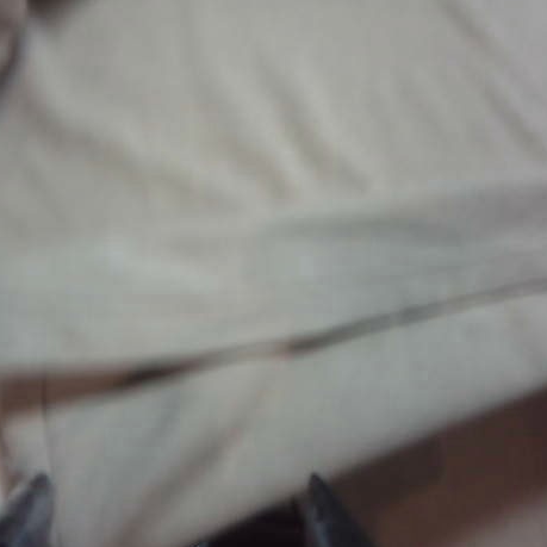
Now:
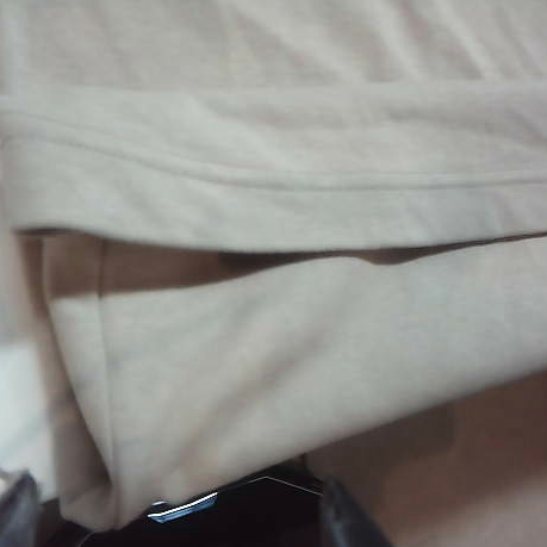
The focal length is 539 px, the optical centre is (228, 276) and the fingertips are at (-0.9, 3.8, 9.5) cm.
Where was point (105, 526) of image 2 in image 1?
out of view
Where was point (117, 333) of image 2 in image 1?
[60, 437]
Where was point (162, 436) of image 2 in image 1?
[103, 521]
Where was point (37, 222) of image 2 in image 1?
out of view
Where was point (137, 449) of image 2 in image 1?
[80, 539]
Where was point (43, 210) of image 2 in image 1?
out of view
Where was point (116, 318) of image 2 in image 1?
[58, 425]
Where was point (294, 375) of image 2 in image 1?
[222, 457]
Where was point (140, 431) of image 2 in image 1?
[83, 521]
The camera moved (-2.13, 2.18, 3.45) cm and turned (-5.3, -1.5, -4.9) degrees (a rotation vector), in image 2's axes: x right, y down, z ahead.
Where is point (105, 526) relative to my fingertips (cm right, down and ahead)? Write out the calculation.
Same point in image 1: out of view, so can't triangulate
Depth by eye ≈ 13.2 cm
Right of the camera = (x − centre x) × depth / focal length = (105 − 228) × 13.2 / 539 = -3.0 cm
Down from the camera = (y − centre y) × depth / focal length = (526 − 276) × 13.2 / 539 = 6.1 cm
Offset = (right, down, depth) − fingertips = (-3.0, 6.1, 13.2) − (-0.9, 3.8, 9.5) = (-2.1, 2.3, 3.7) cm
Would the fingertips close on that exact spot? no
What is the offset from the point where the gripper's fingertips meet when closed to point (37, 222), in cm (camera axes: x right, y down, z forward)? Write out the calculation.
Same point in image 1: out of view, so can't triangulate
Depth by eye ≈ 12.6 cm
Right of the camera = (x − centre x) × depth / focal length = (37 − 228) × 12.6 / 539 = -4.5 cm
Down from the camera = (y − centre y) × depth / focal length = (222 − 276) × 12.6 / 539 = -1.3 cm
Offset = (right, down, depth) − fingertips = (-4.5, -1.3, 12.6) − (-0.9, 3.8, 9.5) = (-3.6, -5.1, 3.1) cm
Would the fingertips close on that exact spot? no
